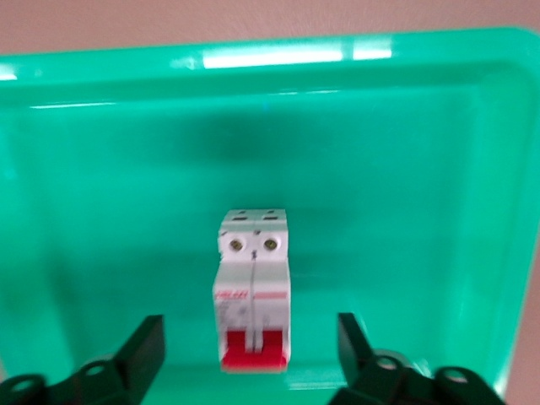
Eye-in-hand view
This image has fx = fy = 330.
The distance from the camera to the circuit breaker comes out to 15.4 centimetres.
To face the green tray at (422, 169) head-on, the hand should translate 10.5 centimetres to the right and 7.6 centimetres up.
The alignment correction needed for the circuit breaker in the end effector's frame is 0.2 centimetres to the right and 1.9 centimetres up.
